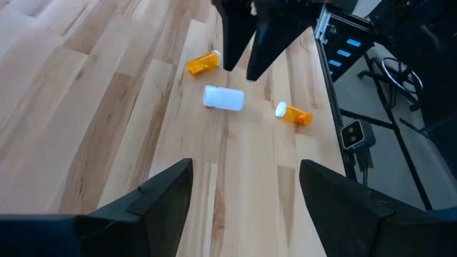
Q: Lateral offset, tool tip to the white cap at [281, 108] in cm?
A: 7.9 centimetres right
Q: What direction, left or right, puts the gripper in line with the white-capped bottle?
A: left
